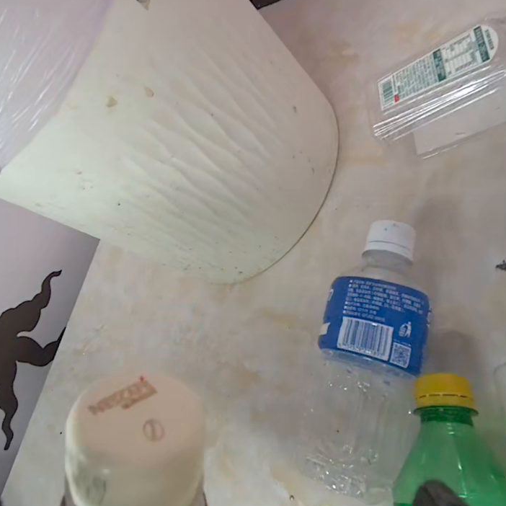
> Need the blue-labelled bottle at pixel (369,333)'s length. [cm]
Roughly 17.4cm.
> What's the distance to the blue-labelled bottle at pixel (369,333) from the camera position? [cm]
Around 28.9cm.
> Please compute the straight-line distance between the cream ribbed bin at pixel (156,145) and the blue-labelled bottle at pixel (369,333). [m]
My estimate is 0.174m.
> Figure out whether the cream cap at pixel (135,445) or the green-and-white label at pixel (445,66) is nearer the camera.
That would be the cream cap.
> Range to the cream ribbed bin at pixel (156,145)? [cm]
Close to 32.2cm.
